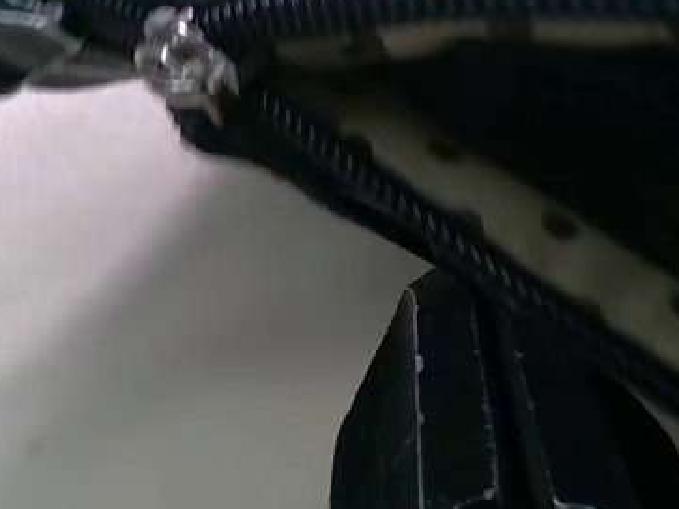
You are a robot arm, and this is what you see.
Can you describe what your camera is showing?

A partly open item with a dark zipper and a spotted fabric inside is close to the camera, above a pale surface, with worn black gripper jaws at the bottom.

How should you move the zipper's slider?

Pull it gently along the teeth.

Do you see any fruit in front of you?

No, there is no fruit in view.

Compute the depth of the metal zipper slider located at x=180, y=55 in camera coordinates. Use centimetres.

7.0

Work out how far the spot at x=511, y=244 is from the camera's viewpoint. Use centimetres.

6.4

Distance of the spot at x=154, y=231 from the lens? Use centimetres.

14.3

